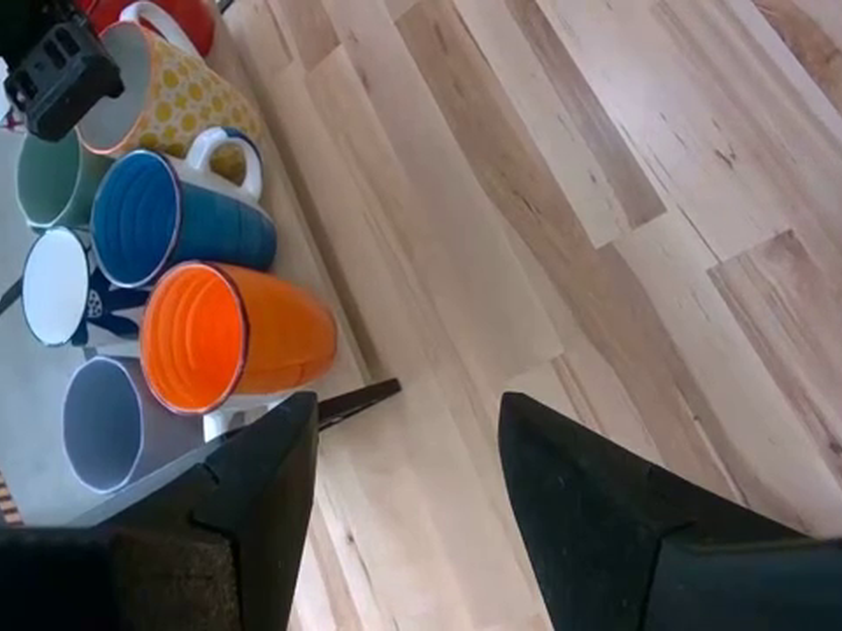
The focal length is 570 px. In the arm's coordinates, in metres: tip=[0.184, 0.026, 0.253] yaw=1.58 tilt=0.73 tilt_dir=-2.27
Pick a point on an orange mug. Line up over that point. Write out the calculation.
Orange mug: at (239, 335)
Where the gripper would land: (641, 390)
Offset right in the image ≈ -0.168 m
Offset up in the image ≈ 0.032 m
Image right, in the arm's axes = (cos(yaw), sin(yaw)) = (cos(1.58), sin(1.58)) = (-0.009, 1.000)
Image up, in the arm's axes = (-sin(yaw), cos(yaw)) = (-1.000, -0.009)
Move = offset right * image right + offset up * image up = -0.168 * (-0.009, 1.000) + 0.032 * (-1.000, -0.009) = (-0.030, -0.168) m
New position = tip + move = (0.184, 0.026) + (-0.030, -0.168) = (0.154, -0.142) m
Length of the move = sqrt((-0.030)^2 + (-0.168)^2) = 0.171 m
Lined up to begin with (within 0.02 m)? 0.171 >= 0.02, so no
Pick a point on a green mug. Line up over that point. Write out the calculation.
Green mug: at (64, 169)
Where the gripper would land: (641, 390)
Offset right in the image ≈ -0.367 m
Offset up in the image ≈ 0.168 m
Image right, in the arm's axes = (cos(yaw), sin(yaw)) = (cos(1.58), sin(1.58)) = (-0.009, 1.000)
Image up, in the arm's axes = (-sin(yaw), cos(yaw)) = (-1.000, -0.009)
Move = offset right * image right + offset up * image up = -0.367 * (-0.009, 1.000) + 0.168 * (-1.000, -0.009) = (-0.165, -0.369) m
New position = tip + move = (0.184, 0.026) + (-0.165, -0.369) = (0.019, -0.343) m
Length of the move = sqrt((-0.165)^2 + (-0.369)^2) = 0.404 m
Lined up to begin with (within 0.02 m)? 0.404 >= 0.02, so no
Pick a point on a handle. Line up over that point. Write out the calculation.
Handle: at (218, 137)
Where the gripper would land: (641, 390)
Offset right in the image ≈ -0.209 m
Offset up in the image ≈ 0.157 m
Image right, in the arm's axes = (cos(yaw), sin(yaw)) = (cos(1.58), sin(1.58)) = (-0.009, 1.000)
Image up, in the arm's axes = (-sin(yaw), cos(yaw)) = (-1.000, -0.009)
Move = offset right * image right + offset up * image up = -0.209 * (-0.009, 1.000) + 0.157 * (-1.000, -0.009) = (-0.155, -0.210) m
New position = tip + move = (0.184, 0.026) + (-0.155, -0.210) = (0.029, -0.184) m
Length of the move = sqrt((-0.155)^2 + (-0.210)^2) = 0.261 m
Lined up to begin with (within 0.02 m)? 0.261 >= 0.02, so no
